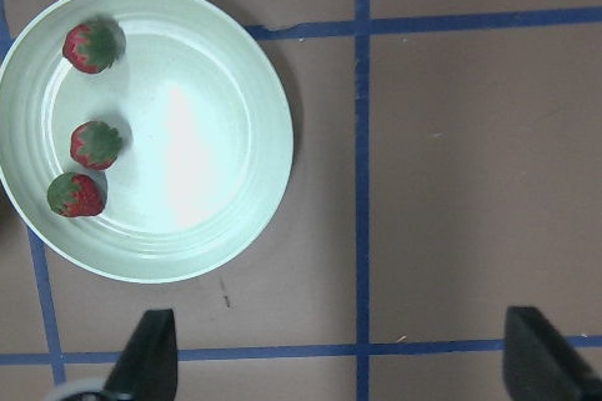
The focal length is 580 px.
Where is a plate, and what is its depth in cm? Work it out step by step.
Location: (191, 95)
Endpoints: (31, 22), (250, 241)
Span in pixels = √((250 - 31)² + (241 - 22)²) = 310 px
True span ≈ 19.6 cm
Distance from the camera = focal length × true span / span in pixels = 580 × 19.6 / 310 = 36.7 cm
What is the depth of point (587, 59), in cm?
38.5
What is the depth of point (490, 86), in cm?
39.1
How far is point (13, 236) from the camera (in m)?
0.43
